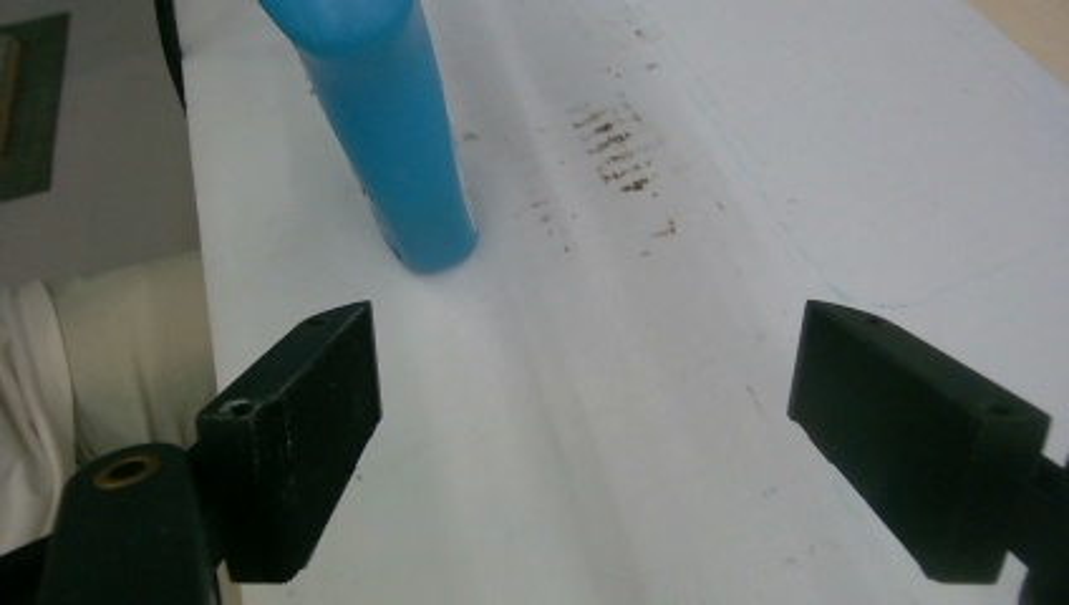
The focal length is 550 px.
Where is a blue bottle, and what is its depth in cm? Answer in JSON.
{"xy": [361, 39], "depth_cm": 16.0}
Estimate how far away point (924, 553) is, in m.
0.07
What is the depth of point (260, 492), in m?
0.07
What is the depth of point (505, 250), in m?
0.29
